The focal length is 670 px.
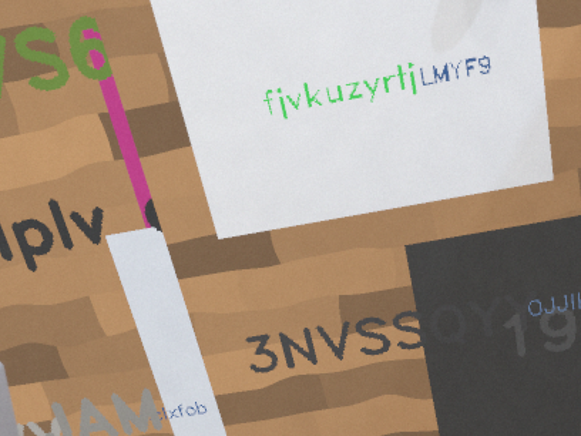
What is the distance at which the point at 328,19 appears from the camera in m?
0.183

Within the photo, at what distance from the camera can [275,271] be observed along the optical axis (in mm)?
214

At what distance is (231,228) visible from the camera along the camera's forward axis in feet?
0.688

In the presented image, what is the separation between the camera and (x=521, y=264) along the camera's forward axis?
0.205 meters

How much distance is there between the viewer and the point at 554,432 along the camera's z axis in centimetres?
22.8

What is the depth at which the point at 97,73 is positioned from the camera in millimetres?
195
